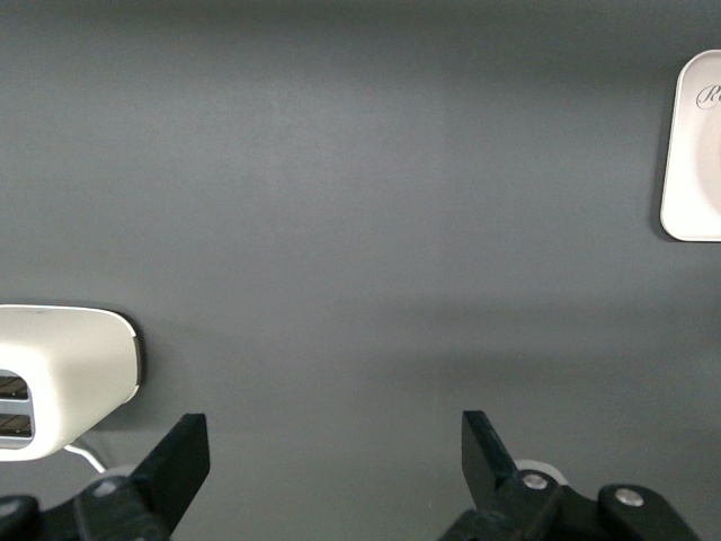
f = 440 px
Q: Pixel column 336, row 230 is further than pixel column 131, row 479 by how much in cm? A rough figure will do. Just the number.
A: 45
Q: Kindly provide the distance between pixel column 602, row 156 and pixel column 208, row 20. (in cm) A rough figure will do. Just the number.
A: 51
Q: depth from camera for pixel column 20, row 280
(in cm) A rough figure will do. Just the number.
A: 59
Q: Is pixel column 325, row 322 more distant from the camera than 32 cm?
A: Yes.
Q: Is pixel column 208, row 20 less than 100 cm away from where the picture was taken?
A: Yes.
